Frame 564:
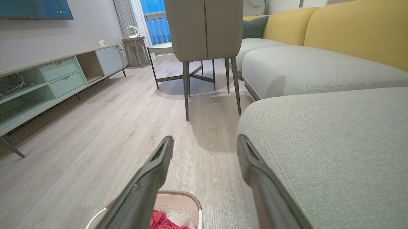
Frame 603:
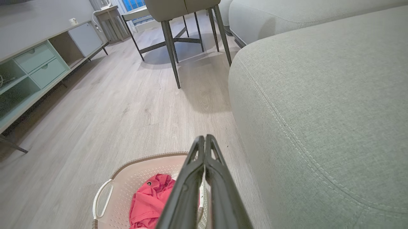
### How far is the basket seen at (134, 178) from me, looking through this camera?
Approximately 51.9 centimetres.

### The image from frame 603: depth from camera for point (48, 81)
135.4 centimetres or so.

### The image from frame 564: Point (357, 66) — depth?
Looks like 64.7 centimetres.

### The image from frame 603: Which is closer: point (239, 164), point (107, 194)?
Point (107, 194) is the nearer one.

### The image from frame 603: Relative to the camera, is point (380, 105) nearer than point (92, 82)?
yes

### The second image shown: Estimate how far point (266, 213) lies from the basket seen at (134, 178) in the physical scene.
That's roughly 42.2 centimetres.

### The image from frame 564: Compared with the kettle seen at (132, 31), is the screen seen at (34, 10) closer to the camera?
yes

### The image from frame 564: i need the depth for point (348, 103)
40.6 centimetres or so.

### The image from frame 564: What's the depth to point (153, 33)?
It's roughly 312.5 centimetres from the lens.

